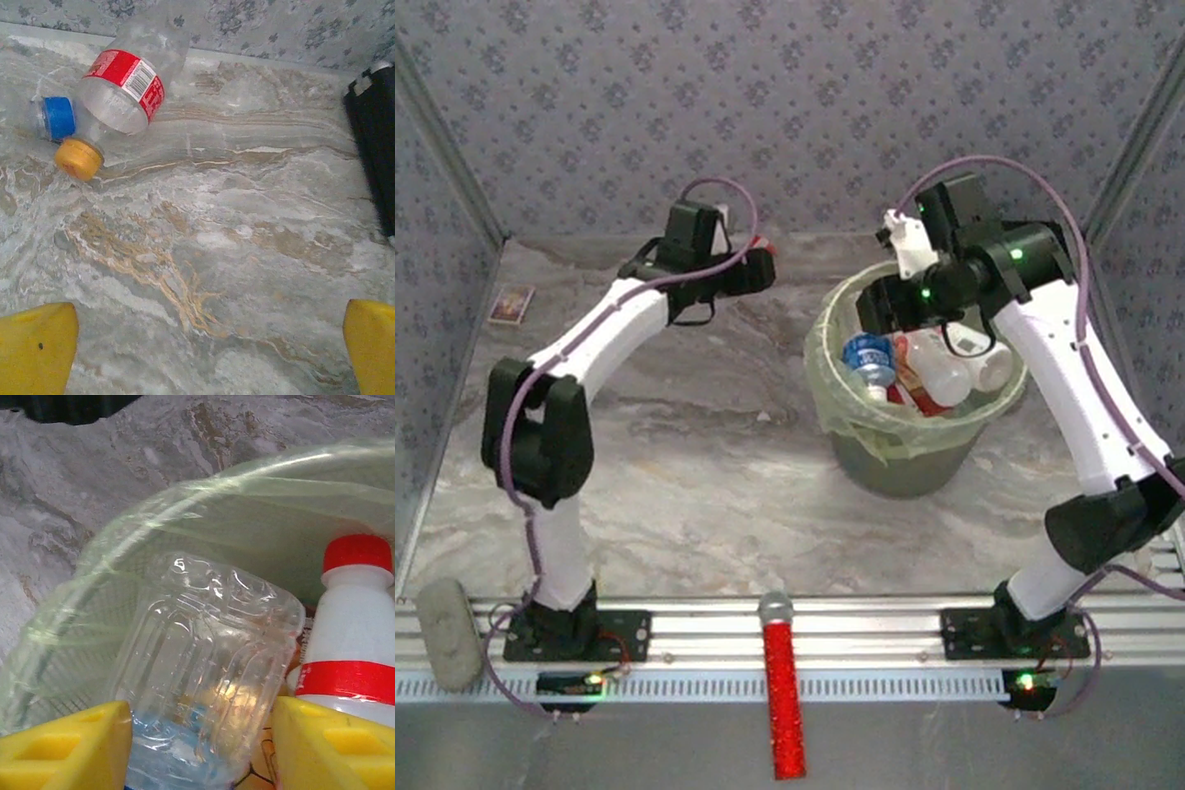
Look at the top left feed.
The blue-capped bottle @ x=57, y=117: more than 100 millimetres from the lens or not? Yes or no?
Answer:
yes
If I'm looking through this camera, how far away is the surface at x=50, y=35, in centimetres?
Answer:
29.6 centimetres
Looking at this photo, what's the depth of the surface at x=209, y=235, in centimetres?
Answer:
28.6 centimetres
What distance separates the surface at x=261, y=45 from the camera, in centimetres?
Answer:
38.3 centimetres
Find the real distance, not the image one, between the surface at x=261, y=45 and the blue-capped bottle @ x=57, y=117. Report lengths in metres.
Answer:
0.262 metres
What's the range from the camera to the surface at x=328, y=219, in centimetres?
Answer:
33.8 centimetres
